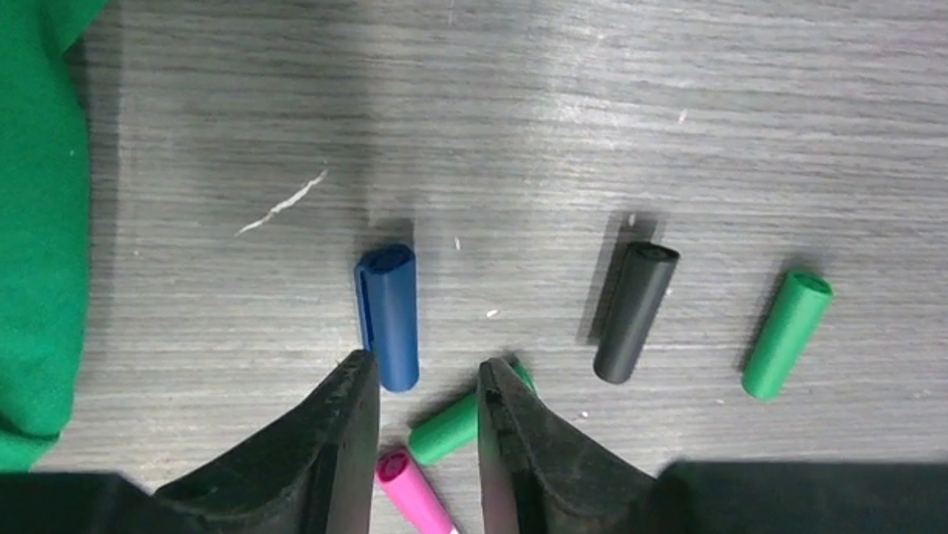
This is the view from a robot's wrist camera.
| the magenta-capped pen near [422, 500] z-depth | 20.7 cm |
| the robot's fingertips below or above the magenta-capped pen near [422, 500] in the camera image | above |
